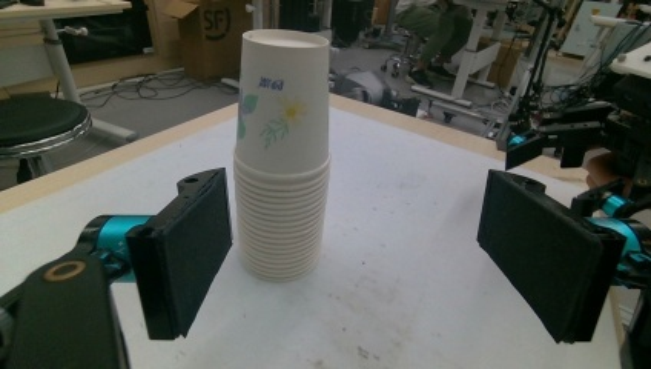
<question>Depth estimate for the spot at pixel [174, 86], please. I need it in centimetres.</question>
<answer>Looks like 233.3 centimetres.</answer>
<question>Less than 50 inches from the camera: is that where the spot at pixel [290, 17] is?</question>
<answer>nope</answer>
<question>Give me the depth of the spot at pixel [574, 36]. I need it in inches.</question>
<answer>Depth: 171.7 inches.</answer>
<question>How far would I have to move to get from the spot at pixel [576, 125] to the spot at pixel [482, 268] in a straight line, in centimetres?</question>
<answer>They're about 15.5 centimetres apart.</answer>
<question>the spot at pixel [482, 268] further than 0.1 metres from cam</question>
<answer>yep</answer>
